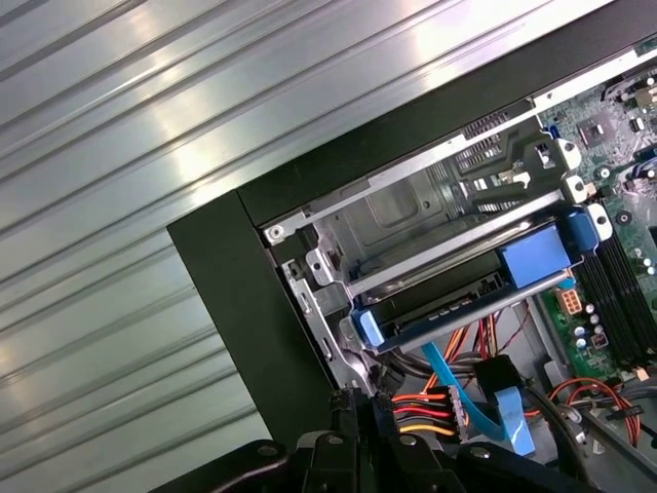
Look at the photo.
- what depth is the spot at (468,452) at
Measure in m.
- 0.104 meters
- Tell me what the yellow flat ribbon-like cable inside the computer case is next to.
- The flat cable is blue, not yellow; it's next to the bundled wires.
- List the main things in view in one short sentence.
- An open computer case with a metal drive bay, blue plastic parts, a green circuit board and colored cables sits on a ridged silvery surface, with a black gripper at the bottom edge.
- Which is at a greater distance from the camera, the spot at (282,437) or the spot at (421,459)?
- the spot at (282,437)
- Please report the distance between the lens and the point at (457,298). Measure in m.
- 0.194 meters
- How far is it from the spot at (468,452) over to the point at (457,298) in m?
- 0.099 meters
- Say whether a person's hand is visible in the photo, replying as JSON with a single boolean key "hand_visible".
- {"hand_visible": false}
